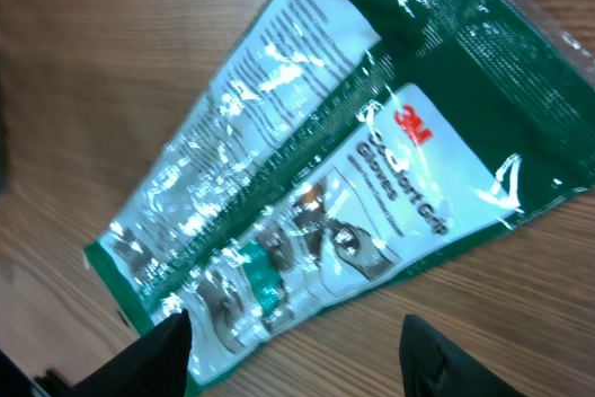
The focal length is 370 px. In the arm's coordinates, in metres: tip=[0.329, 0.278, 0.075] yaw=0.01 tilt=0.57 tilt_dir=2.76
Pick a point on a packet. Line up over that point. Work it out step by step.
Packet: at (397, 125)
Where the gripper would land: (384, 245)
Gap right in the picture: about 0.004 m
Gap up in the picture: about 0.052 m
Picture right, in the arm's axes = (cos(yaw), sin(yaw)) = (cos(0.01), sin(0.01)) = (1.000, 0.010)
Picture up, in the arm's axes = (-sin(yaw), cos(yaw)) = (-0.010, 1.000)
Move = gap right * picture right + gap up * picture up = 0.004 * (1.000, 0.010) + 0.052 * (-0.010, 1.000) = (0.003, 0.052) m
New position = tip + move = (0.329, 0.278) + (0.003, 0.052) = (0.332, 0.330) m
Length of the move = sqrt(0.003^2 + 0.052^2) = 0.052 m
Lined up already (within 0.02 m)? 0.052 >= 0.02, so no
